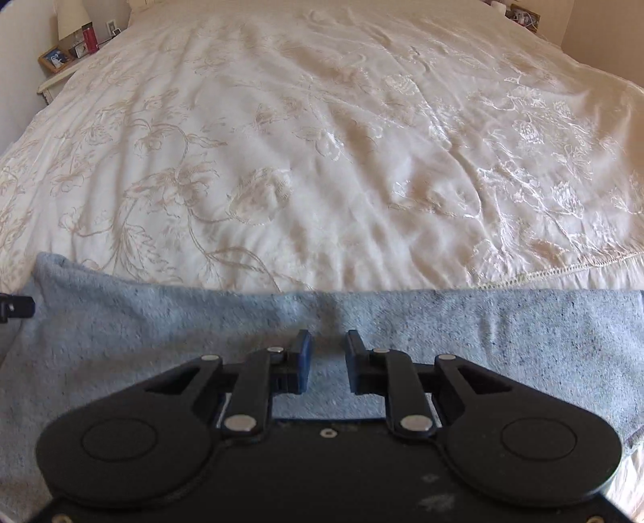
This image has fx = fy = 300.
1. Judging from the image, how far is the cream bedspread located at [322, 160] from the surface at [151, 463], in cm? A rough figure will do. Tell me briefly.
Close to 26 centimeters.
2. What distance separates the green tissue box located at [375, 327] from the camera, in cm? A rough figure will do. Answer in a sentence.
No green tissue box in view, so I can't say.
